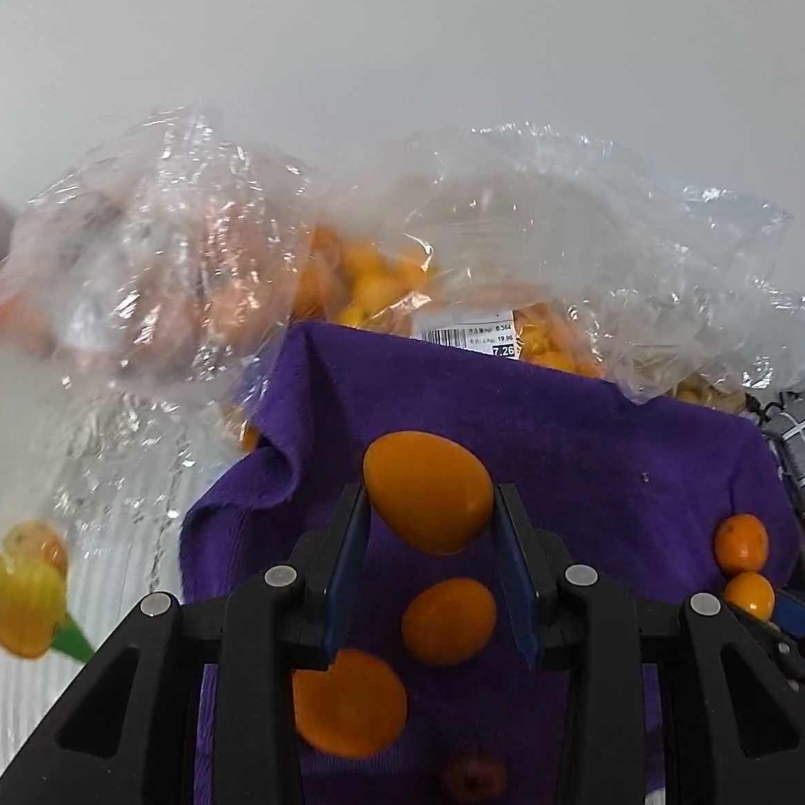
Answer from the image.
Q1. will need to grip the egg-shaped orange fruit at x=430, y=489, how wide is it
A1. About 3.8 cm.

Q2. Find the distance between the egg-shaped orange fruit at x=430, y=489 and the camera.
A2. About 10.6 cm.

